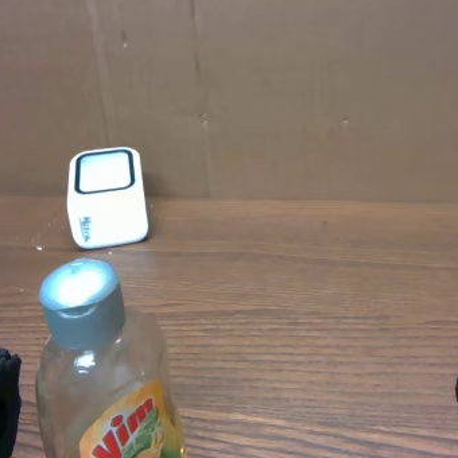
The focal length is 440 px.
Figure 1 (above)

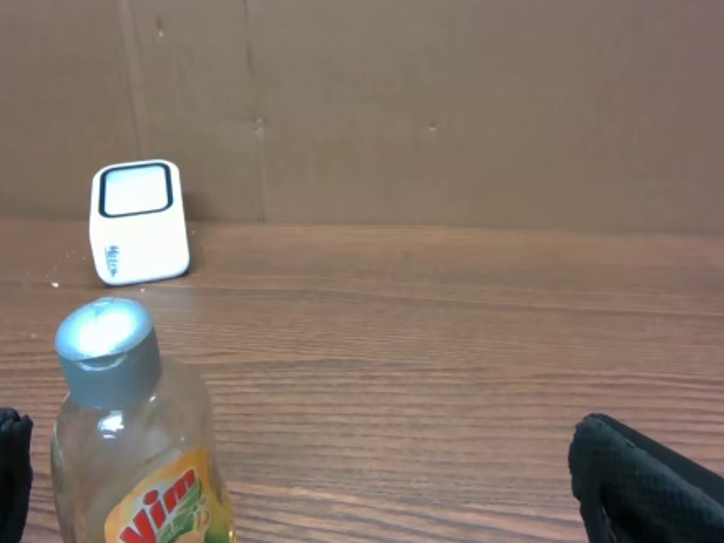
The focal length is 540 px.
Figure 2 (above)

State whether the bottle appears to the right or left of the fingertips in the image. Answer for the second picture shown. left
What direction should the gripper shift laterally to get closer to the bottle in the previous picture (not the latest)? left
